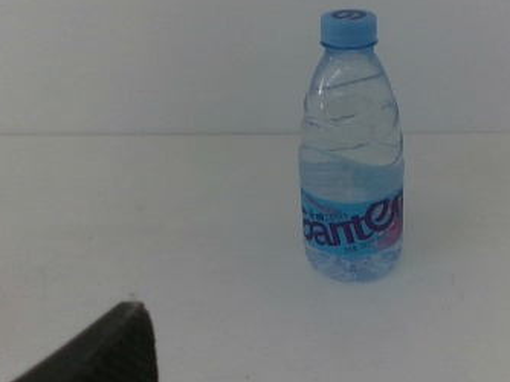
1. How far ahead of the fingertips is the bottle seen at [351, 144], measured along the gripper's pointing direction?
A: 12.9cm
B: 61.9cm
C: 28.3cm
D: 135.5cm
C: 28.3cm
